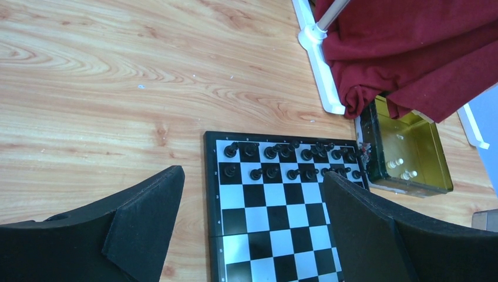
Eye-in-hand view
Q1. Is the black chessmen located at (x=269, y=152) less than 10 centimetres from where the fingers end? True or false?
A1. false

